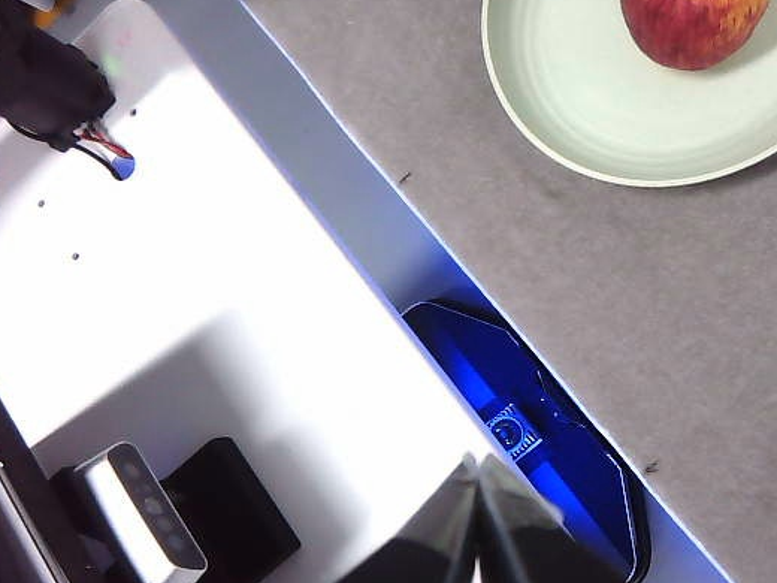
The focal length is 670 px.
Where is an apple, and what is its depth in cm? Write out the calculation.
Pixel: (695, 23)
Endpoints: (629, 30), (753, 30)
Apparent size = 753 − 629 = 124 px
Real size ≈ 6.0 cm
Depth = focal length × real size ÷ apparent size = 670 × 6.0 ÷ 124 = 32.4 cm
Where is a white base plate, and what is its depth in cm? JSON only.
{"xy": [184, 289], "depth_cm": 42.6}
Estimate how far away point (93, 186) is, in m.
0.450
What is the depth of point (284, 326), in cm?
40.7
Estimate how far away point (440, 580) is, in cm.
8.5
